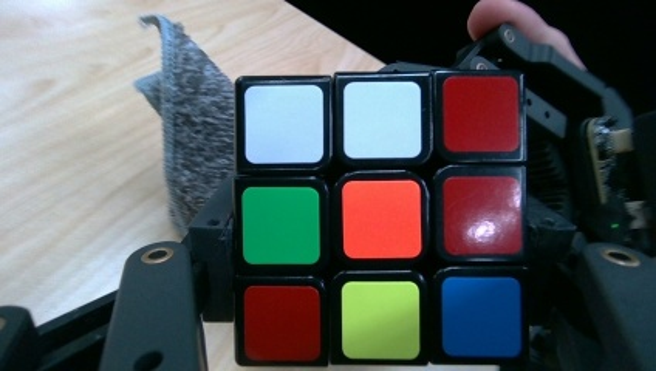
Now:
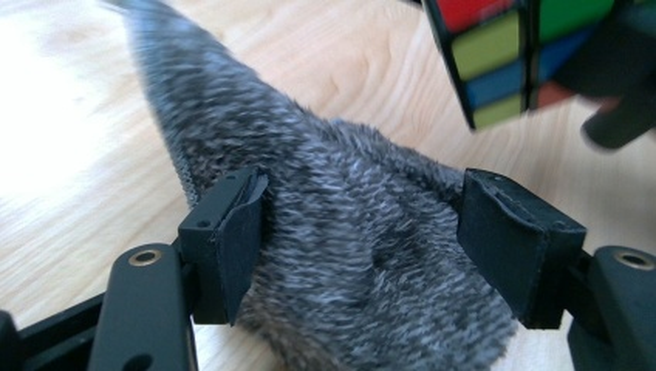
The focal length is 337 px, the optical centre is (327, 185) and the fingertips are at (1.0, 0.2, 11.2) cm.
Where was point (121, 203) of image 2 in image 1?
[98, 169]
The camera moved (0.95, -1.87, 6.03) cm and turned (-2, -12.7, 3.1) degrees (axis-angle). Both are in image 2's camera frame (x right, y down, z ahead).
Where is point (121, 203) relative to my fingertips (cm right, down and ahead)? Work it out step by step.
Match in image 1: (98, 169)
Lens distortion: small
With the camera's turn undone = (98, 169) rotated by (2, 12.7, -3.1) degrees = (193, 169)
Parallax in x = 193 - 121 = 72 px
Pixels from centre = 193 - 327 = -134 px
Depth = (focal length * move right - pixels from centre * move ahead) / parallax = (337 * 0.95 - (-134) * 6.03) / 72 = (320.15 - (-808.02)) / 72 = 1128.17 / 72 = 15.7 cm
Right of the camera = (x - centre x) * depth / focal length = (121 - 327) * 15.7 / 337 = -9.6 cm
Down from the camera = (y - centre y) * depth / focal length = (203 - 185) * 15.7 / 337 = 0.8 cm
From the fingertips = (right, down, depth) - fingertips = (-9.6, 0.8, 15.7) - (1.0, 0.2, 11.2) = (-10.6, 0.6, 4.5) cm
Between the fingers? no
